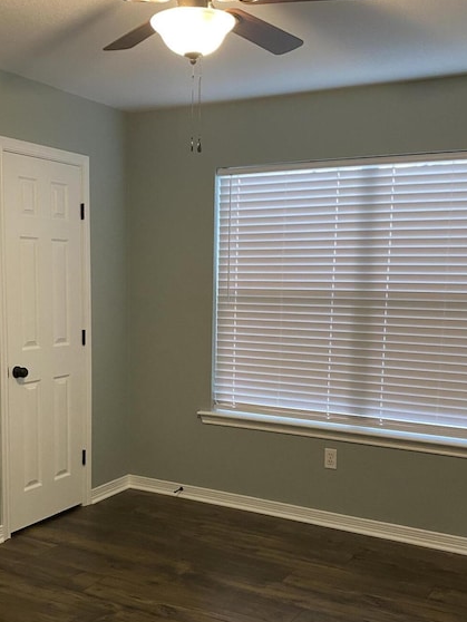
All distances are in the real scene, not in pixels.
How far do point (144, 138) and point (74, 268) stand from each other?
40.3 inches

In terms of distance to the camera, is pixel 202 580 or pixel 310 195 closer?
pixel 202 580

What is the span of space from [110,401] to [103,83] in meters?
1.95

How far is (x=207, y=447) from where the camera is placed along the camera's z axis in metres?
4.40

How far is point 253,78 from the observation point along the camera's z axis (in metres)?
3.69

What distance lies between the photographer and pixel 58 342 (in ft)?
13.2

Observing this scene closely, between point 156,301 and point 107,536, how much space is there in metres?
1.56

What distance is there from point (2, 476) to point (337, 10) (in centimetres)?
274

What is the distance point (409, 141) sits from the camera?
3.80m

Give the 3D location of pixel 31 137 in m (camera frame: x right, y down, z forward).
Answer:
(-1.09, -0.93, 3.78)

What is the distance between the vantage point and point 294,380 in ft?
13.7

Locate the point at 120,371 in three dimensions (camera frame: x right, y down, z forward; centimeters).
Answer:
(-75, 41, 459)

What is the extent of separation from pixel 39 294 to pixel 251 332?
4.26ft

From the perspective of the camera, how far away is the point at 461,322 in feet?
12.2

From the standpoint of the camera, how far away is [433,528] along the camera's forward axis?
376cm

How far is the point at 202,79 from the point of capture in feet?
12.1

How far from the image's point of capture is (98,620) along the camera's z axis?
2810 millimetres

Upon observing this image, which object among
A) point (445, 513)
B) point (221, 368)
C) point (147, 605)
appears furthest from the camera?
point (221, 368)

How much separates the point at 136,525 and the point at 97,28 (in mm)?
2607

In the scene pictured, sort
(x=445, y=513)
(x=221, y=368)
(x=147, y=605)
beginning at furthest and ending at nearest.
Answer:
(x=221, y=368) > (x=445, y=513) > (x=147, y=605)

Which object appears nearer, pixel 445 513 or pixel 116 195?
pixel 445 513

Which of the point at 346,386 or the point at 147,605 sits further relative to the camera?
the point at 346,386

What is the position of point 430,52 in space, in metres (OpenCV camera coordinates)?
(0.88, -1.15, 3.28)
